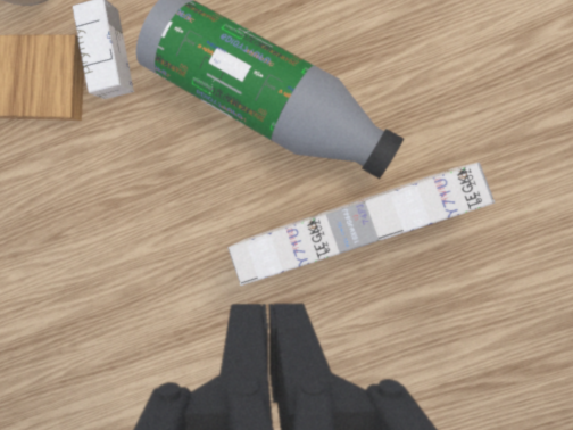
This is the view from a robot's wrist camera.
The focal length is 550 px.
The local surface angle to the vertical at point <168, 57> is 56 deg.
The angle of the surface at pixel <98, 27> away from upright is 90 deg.
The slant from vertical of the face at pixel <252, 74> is 88 deg.
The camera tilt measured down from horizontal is 84 deg.
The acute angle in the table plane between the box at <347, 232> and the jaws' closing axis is 18 deg.
